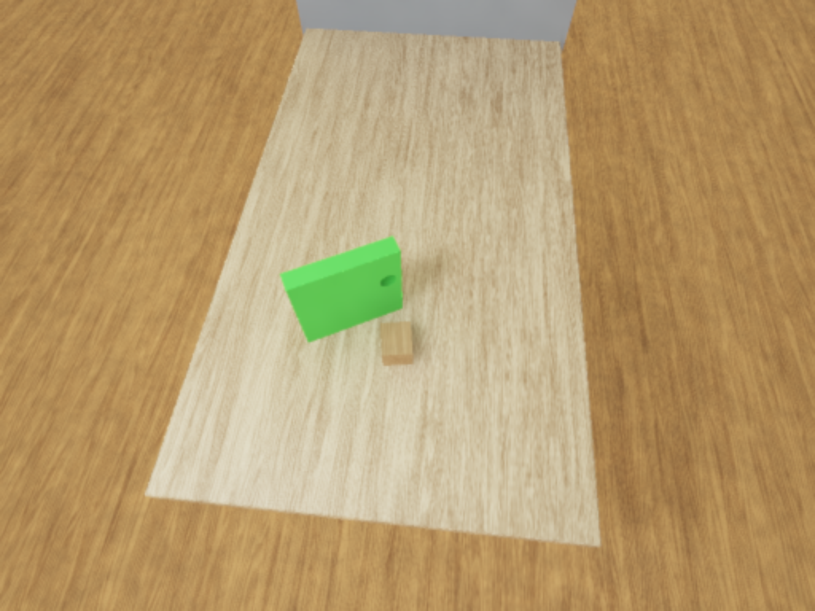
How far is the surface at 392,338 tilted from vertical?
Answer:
~90°
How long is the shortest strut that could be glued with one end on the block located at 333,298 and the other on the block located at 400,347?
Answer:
~0.03 m
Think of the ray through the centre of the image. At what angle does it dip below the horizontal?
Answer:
~61°
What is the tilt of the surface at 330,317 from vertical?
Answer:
~0°
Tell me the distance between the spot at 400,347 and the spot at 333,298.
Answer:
~0.12 m
